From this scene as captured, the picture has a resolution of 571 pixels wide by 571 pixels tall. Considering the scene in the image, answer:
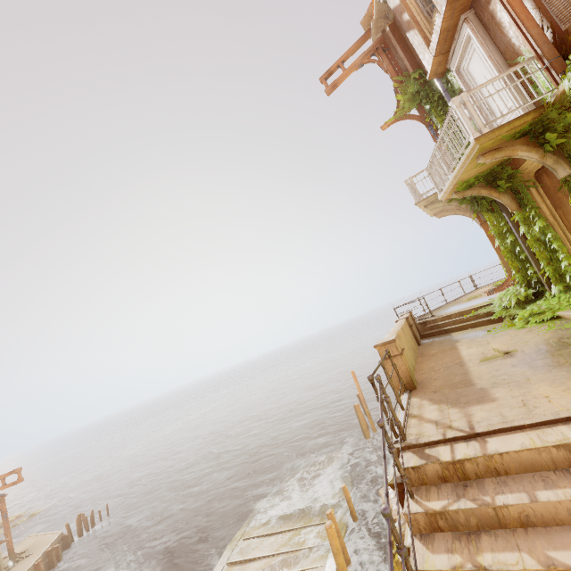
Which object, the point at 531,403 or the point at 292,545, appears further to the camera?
the point at 292,545

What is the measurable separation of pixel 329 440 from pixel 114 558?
19392mm

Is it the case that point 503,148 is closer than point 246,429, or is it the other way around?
point 503,148

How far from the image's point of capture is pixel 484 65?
775 centimetres

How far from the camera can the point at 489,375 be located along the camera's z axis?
219 inches

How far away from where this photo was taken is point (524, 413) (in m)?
3.82

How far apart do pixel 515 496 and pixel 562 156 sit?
695 centimetres

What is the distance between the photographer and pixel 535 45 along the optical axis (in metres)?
5.84

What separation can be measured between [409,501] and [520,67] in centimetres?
862

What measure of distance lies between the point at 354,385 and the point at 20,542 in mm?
40850

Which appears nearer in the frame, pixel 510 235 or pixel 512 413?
pixel 512 413

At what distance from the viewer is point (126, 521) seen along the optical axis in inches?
1105

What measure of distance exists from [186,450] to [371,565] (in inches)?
1688

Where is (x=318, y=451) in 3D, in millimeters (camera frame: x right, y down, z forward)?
(3014, 15399, 26422)

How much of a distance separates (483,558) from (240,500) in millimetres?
25744

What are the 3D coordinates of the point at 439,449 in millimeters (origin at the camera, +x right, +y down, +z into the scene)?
(2093, 2227, 3883)

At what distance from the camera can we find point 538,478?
308cm

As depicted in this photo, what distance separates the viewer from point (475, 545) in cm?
287

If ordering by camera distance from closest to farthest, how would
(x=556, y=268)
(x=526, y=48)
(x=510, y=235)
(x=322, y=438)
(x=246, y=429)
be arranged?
(x=526, y=48) → (x=556, y=268) → (x=510, y=235) → (x=322, y=438) → (x=246, y=429)

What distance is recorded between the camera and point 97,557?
23219 mm

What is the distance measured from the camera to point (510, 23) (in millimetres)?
6574

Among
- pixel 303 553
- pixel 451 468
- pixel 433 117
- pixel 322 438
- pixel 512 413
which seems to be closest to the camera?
pixel 451 468

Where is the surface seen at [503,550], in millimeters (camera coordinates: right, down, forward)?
(2077, 2519, 2719)
